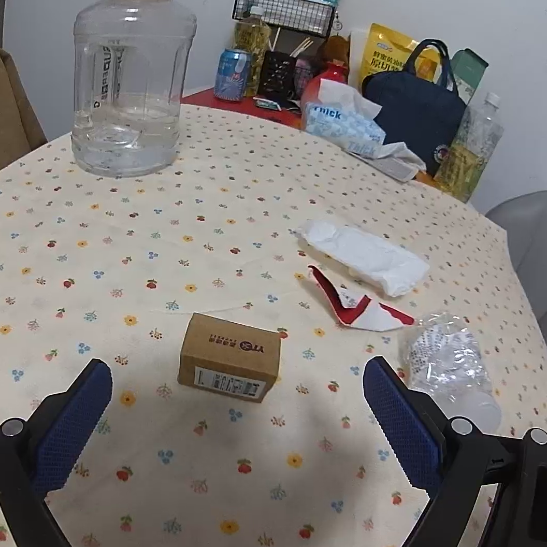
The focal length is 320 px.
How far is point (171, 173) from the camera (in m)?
0.314
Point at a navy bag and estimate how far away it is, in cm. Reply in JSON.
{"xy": [421, 114], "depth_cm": 49.7}
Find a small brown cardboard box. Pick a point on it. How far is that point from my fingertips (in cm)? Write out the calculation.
Where the fingertips would meet: at (234, 355), depth ≈ 13.1 cm
Small brown cardboard box: at (225, 357), depth ≈ 14.1 cm
Forward = object depth - fingertip depth = 14.1 - 13.1 = 1.0 cm
Right of the fingertips ≈ -0.4 cm
Down from the fingertips ≈ 0.4 cm
Straight-line distance = √(forward² + right² + down²) = √(1.0² + (-0.4)² + 0.4²) = 1.1 cm
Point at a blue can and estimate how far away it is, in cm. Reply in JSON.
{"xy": [234, 62], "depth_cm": 53.6}
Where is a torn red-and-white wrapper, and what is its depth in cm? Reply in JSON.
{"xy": [355, 308], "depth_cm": 20.8}
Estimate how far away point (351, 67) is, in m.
0.700
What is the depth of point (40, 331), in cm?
15.8
